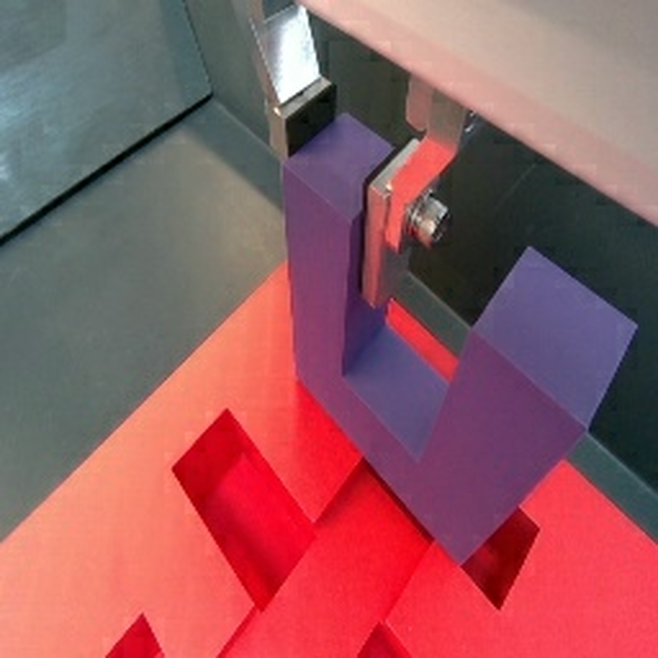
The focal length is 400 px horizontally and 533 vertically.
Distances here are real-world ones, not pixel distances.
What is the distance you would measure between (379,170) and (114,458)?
15.8 cm

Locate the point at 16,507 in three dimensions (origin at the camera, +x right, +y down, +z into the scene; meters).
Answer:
(-0.180, 0.080, 0.235)

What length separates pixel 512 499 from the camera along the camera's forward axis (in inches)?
4.98

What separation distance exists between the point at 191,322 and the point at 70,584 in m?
0.149

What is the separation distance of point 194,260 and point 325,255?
202 millimetres

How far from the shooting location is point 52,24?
0.339m

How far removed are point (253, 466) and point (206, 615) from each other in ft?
0.251

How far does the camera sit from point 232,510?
0.736 feet

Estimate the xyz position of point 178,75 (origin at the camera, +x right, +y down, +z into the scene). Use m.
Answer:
(-0.140, -0.185, 0.388)

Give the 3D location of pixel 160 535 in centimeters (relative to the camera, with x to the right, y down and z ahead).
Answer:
(-7.1, 6.9, 17.6)

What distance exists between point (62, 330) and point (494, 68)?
312 mm

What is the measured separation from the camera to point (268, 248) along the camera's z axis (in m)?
0.319

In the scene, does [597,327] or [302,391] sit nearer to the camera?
[597,327]

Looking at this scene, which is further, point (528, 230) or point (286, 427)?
point (528, 230)

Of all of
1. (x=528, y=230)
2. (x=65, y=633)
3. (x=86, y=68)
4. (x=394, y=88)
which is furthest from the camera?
(x=86, y=68)

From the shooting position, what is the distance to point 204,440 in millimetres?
200

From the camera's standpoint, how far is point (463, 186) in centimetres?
25.7

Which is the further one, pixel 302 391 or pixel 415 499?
pixel 302 391

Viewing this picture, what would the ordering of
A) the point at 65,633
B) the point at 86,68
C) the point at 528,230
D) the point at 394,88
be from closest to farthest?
the point at 65,633
the point at 528,230
the point at 394,88
the point at 86,68

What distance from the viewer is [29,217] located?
332 millimetres

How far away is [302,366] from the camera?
0.644 ft

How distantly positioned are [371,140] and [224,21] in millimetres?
281

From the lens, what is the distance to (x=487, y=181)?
0.246m
